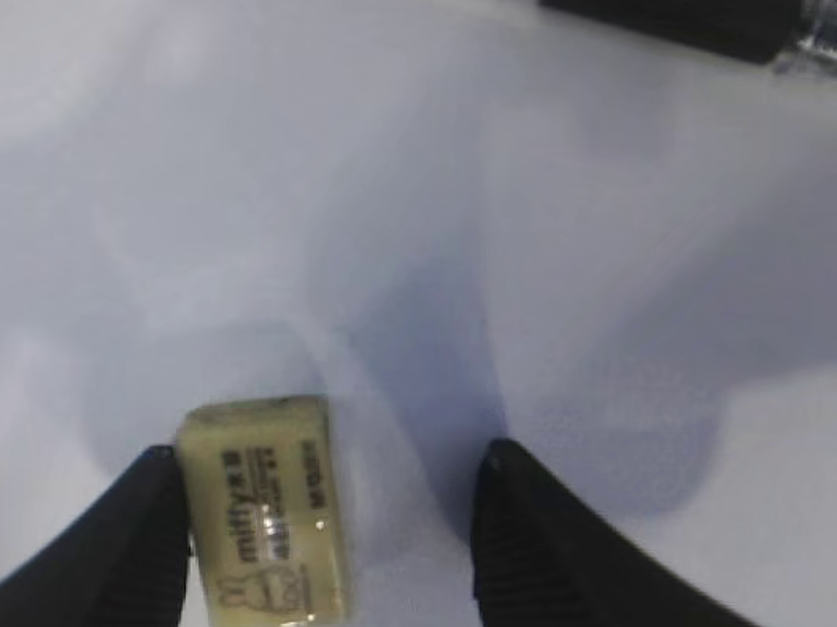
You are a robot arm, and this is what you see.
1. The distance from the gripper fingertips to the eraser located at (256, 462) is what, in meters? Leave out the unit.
0.013
